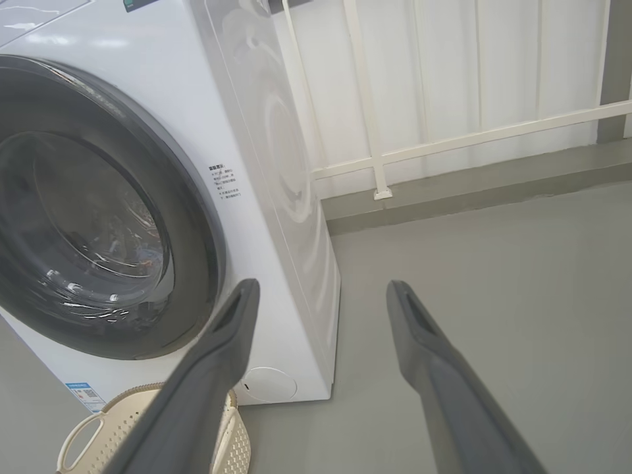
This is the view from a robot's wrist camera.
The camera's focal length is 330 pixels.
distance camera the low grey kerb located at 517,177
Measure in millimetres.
1245 mm or so.
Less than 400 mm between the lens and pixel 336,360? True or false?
False.
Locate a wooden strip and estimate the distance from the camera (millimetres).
This image doesn't seem to have a wooden strip in it.
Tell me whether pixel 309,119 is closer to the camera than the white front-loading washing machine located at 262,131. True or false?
False.
